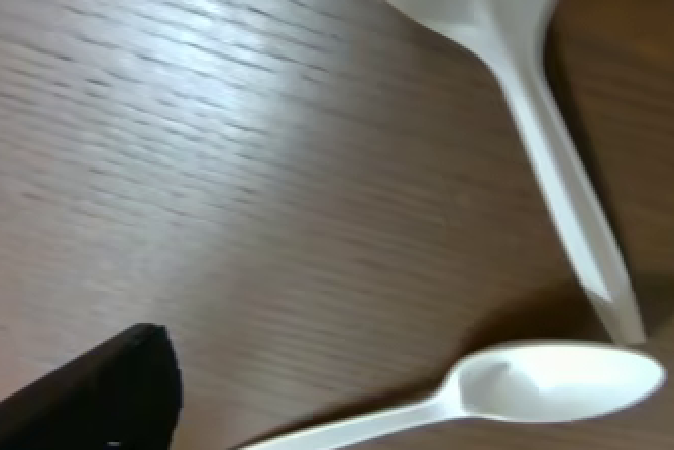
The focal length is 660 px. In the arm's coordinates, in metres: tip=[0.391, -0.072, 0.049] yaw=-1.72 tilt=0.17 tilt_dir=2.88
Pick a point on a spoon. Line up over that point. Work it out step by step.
Spoon: at (529, 380)
Spot straight below the gripper: (442, 136)
Error right in the image ≈ 0.025 m
Error up in the image ≈ -0.076 m
Image right, in the arm's axes = (cos(yaw), sin(yaw)) = (cos(-1.72), sin(-1.72)) = (-0.149, -0.989)
Image up, in the arm's axes = (-sin(yaw), cos(yaw)) = (0.989, -0.149)
Move = error right · image right + error up · image up = 0.025 · (-0.149, -0.989) + (-0.076) · (0.989, -0.149) = (-0.079, -0.013) m
New position = tip + move = (0.391, -0.072) + (-0.079, -0.013) = (0.312, -0.085) m
Distance to move = √((-0.079)² + (-0.013)²) = 0.080 m
Lined up before moving (within 0.02 m)? 0.080 ≥ 0.02, so no
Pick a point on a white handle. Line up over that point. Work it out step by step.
White handle: at (578, 216)
Spot straight below the gripper: (442, 136)
Error right in the image ≈ 0.033 m
Error up in the image ≈ -0.021 m
Image right, in the arm's axes = (cos(yaw), sin(yaw)) = (cos(-1.72), sin(-1.72)) = (-0.149, -0.989)
Image up, in the arm's axes = (-sin(yaw), cos(yaw)) = (0.989, -0.149)
Move = error right · image right + error up · image up = 0.033 · (-0.149, -0.989) + (-0.021) · (0.989, -0.149) = (-0.026, -0.030) m
New position = tip + move = (0.391, -0.072) + (-0.026, -0.030) = (0.365, -0.102) m
Distance to move = √((-0.026)² + (-0.030)²) = 0.040 m
Lined up before moving (within 0.02 m)? 0.040 ≥ 0.02, so no
